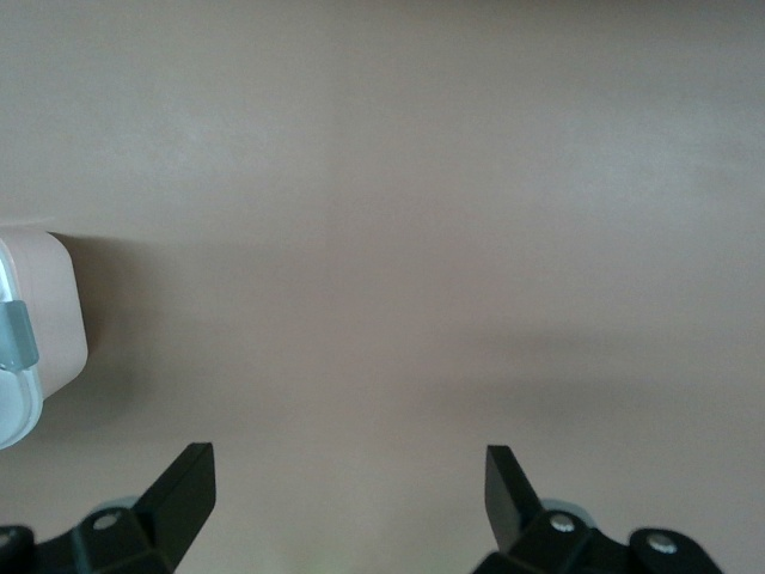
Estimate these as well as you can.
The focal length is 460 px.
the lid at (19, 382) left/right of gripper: left
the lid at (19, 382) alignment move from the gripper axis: 13.5 inches to the left / 2.5 inches down
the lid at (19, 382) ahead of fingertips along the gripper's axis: 11.0 inches
